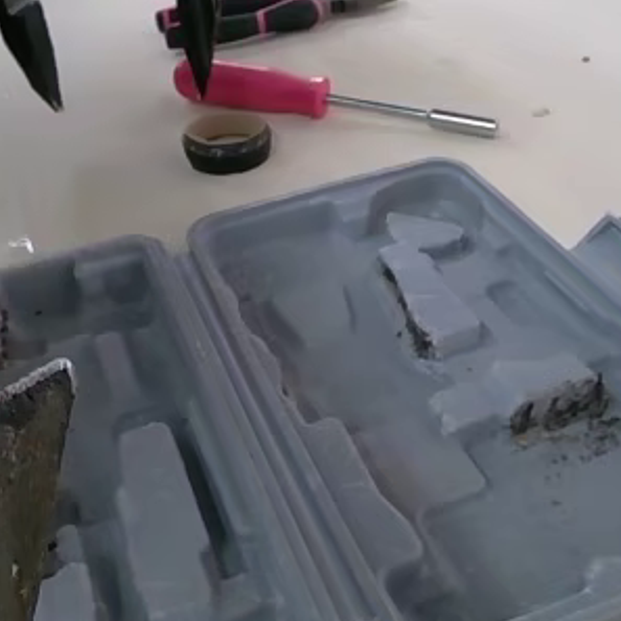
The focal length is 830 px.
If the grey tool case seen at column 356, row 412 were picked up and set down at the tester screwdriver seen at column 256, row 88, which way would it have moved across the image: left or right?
left

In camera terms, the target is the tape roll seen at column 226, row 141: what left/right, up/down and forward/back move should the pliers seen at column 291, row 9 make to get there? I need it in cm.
left 3.3 centimeters, down 10.9 centimeters, back 11.4 centimeters

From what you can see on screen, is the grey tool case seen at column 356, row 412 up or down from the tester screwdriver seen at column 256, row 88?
down

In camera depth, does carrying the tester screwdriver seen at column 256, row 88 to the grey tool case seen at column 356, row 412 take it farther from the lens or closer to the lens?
closer

